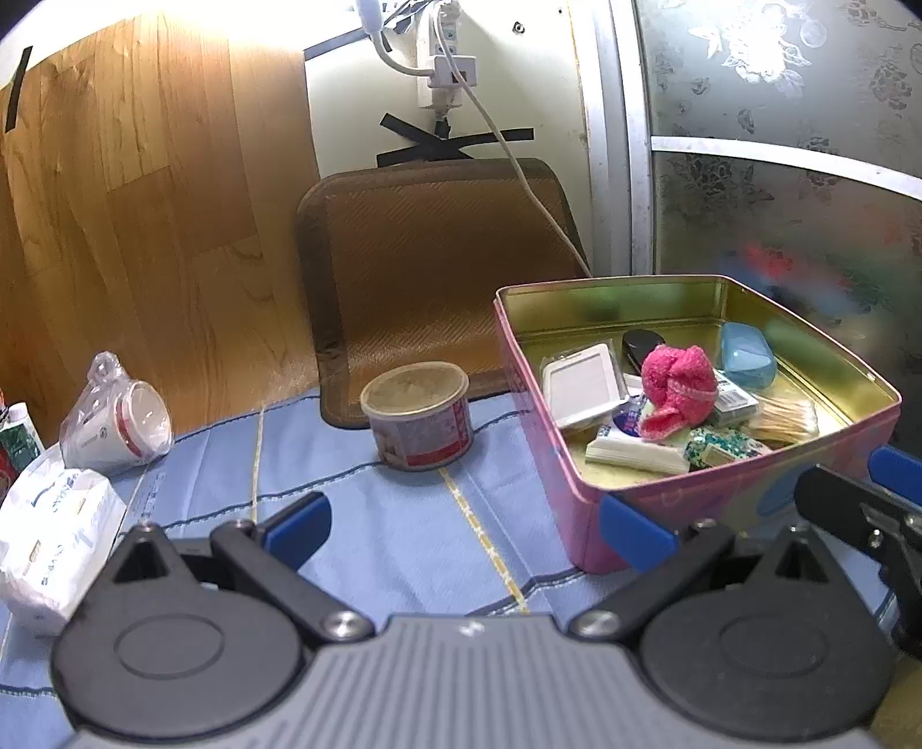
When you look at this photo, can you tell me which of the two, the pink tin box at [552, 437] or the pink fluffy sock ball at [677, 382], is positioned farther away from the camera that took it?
The pink fluffy sock ball.
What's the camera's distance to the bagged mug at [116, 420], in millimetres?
~349 millimetres.
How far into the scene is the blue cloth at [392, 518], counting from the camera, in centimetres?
~29 centimetres.
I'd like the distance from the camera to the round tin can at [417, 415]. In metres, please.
~0.31 metres.
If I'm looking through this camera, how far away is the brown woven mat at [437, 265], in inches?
~20 inches.
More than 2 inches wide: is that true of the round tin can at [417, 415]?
Yes.
